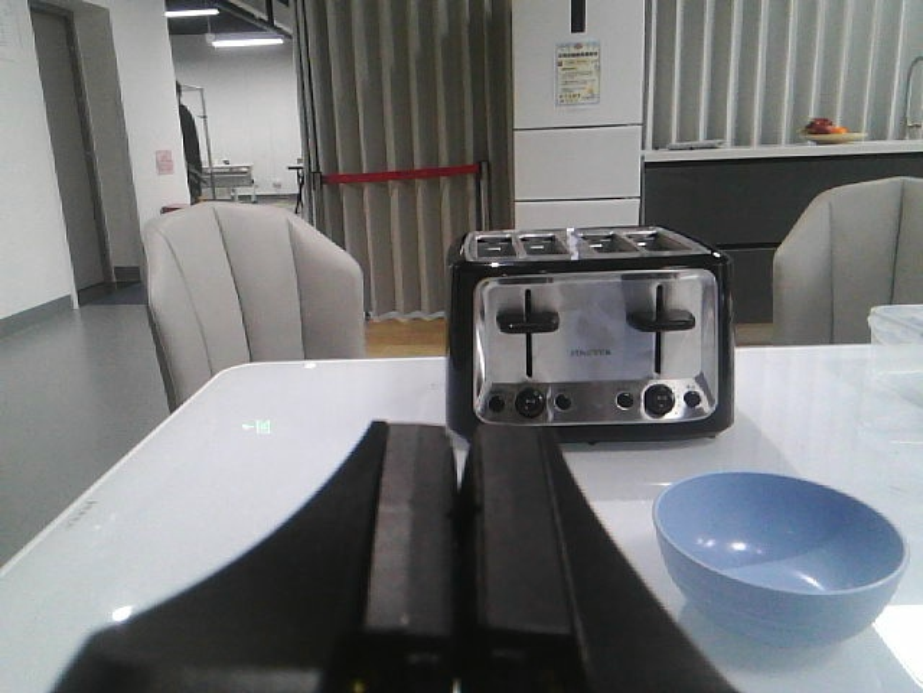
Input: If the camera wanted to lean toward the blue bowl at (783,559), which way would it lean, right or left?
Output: Right
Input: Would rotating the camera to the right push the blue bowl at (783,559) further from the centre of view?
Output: No
